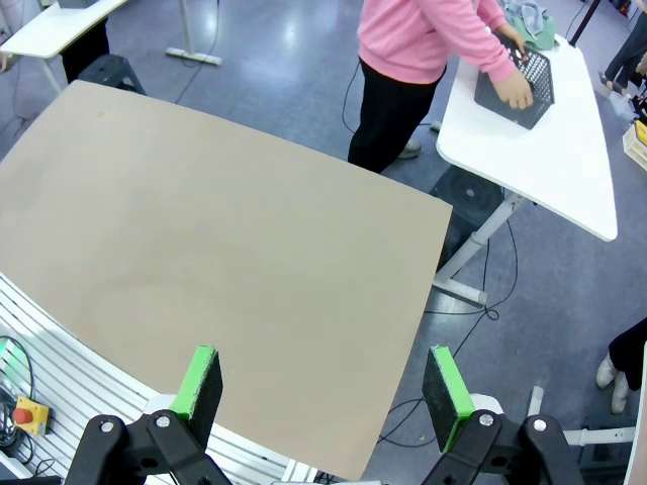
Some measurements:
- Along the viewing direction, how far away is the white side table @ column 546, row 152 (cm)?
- 90.2 cm.
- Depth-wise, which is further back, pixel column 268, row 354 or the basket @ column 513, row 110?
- The basket @ column 513, row 110.
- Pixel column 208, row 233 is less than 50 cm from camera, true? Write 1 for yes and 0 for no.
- 0
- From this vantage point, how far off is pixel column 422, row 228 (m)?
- 0.748 m.
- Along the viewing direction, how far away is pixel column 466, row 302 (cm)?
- 163.0 cm.
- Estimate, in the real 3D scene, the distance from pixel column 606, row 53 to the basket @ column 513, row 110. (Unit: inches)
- 166.2 in.
